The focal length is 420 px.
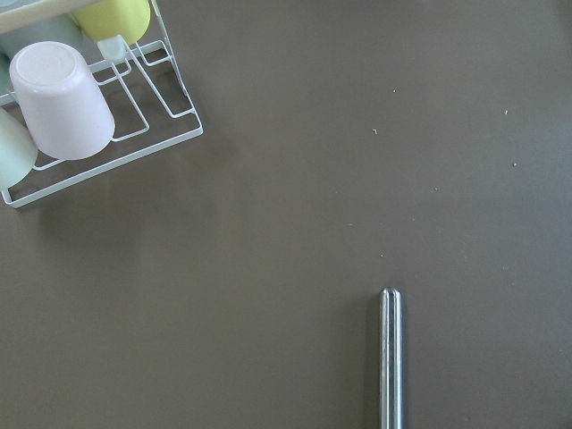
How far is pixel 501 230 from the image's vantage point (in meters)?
0.491

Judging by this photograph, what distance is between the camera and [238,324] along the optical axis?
443mm

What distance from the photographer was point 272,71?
52.7 cm

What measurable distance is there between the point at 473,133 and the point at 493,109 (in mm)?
47

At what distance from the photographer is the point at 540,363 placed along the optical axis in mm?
453

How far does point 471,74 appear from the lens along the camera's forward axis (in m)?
0.545

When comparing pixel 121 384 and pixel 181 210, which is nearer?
pixel 121 384

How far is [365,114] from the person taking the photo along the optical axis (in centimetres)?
51.9

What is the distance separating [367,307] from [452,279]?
10.4cm

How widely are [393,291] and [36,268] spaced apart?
38.4 centimetres

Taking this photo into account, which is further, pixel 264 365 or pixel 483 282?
pixel 483 282

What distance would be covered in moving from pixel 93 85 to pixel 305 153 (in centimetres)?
23.9

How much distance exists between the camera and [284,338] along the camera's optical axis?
44.3 cm

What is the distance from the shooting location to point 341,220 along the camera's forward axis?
0.481 metres

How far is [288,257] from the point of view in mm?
466

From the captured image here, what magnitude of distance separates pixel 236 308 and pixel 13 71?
29.4 centimetres

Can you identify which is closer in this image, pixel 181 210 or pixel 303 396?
pixel 303 396

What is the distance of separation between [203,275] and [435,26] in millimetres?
448

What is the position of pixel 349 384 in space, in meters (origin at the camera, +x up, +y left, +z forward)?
(-0.175, -0.065, 0.434)

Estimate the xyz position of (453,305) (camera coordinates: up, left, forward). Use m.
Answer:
(-0.098, -0.186, 0.464)

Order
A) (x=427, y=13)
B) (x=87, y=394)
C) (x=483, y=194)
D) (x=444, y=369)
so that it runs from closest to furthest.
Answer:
(x=87, y=394), (x=444, y=369), (x=483, y=194), (x=427, y=13)

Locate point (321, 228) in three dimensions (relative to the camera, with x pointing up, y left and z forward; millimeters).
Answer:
(-13, -40, 477)

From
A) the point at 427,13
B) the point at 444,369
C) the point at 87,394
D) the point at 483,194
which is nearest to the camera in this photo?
the point at 87,394
